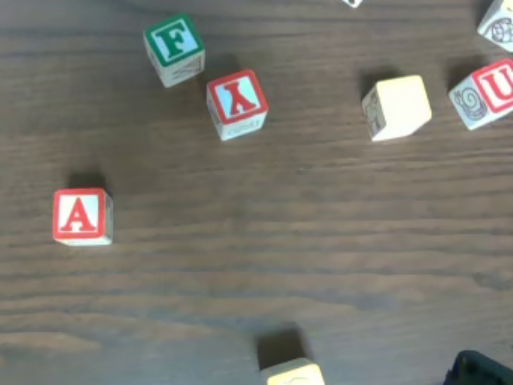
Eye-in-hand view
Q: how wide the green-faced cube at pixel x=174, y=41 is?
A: Close to 3.4 centimetres.
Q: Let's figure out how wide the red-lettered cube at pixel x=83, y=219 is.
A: About 3.4 centimetres, judging by the image.
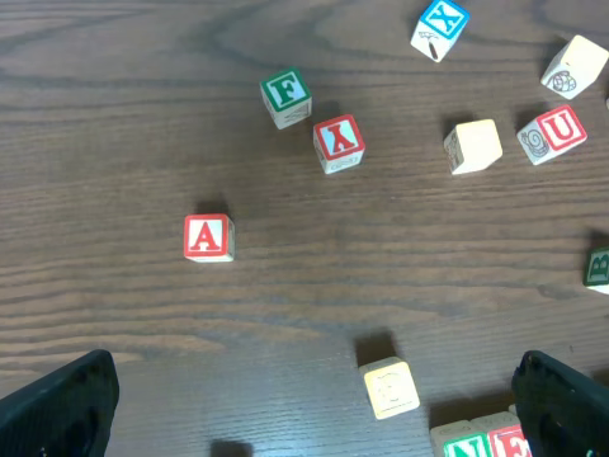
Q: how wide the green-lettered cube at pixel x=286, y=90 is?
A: Close to 3.4 centimetres.
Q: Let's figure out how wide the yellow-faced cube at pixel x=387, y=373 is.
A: About 3.0 centimetres, judging by the image.
